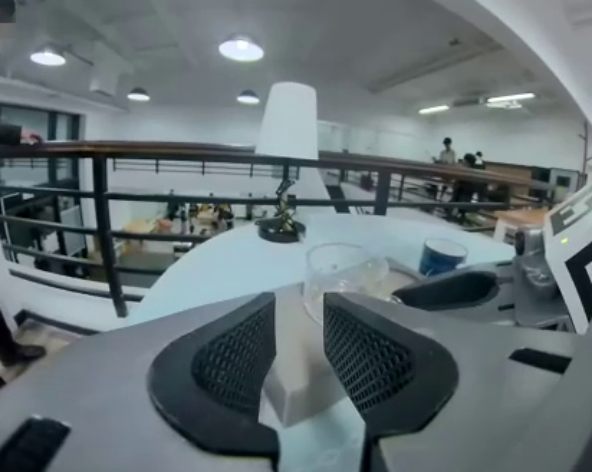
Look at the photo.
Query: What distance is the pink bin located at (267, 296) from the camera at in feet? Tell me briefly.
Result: There isn't a pink bin in this view.
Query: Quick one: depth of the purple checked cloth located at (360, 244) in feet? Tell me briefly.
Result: There isn't a purple checked cloth in this view.
Query: When you look at this photo, can you tell me which of the two, the cup located at (342, 266) or the spot at pixel (131, 15), is positioned farther away from the camera that took it? Tell me briefly.
Result: The spot at pixel (131, 15) is the farther one.
